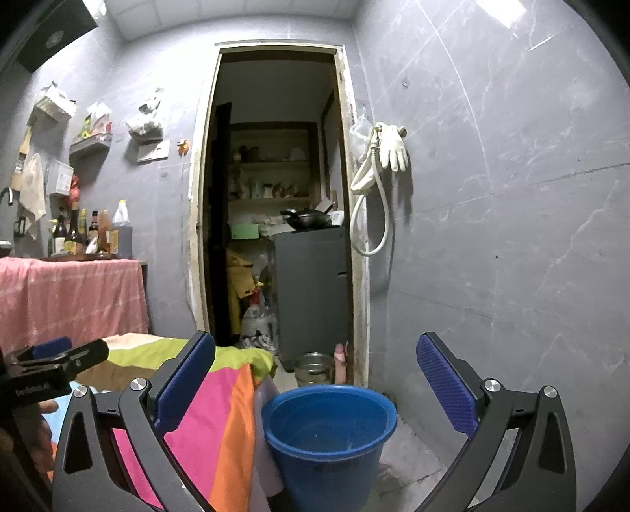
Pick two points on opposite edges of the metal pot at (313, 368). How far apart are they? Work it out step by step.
Real size ≈ 21.6 cm
Edge pixels: (293, 371), (334, 366)
Size in the image = √((334 − 293)² + (371 − 366)²) = 41 px
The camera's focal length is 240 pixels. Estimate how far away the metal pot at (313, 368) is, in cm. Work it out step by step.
Depth = focal length × real size / size in the image = 240 × 21.6 / 41 = 126.4 cm
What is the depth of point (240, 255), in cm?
206.3
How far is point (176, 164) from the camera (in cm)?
87.5
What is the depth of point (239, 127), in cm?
207.8
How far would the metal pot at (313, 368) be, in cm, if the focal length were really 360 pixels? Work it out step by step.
Depth = focal length × real size / size in the image = 360 × 21.6 / 41 = 189.7 cm
